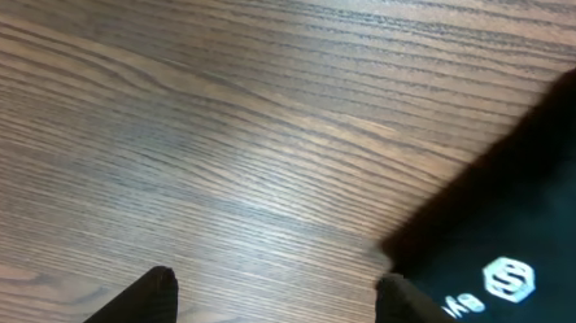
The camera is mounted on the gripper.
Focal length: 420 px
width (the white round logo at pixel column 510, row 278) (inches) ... 1.3
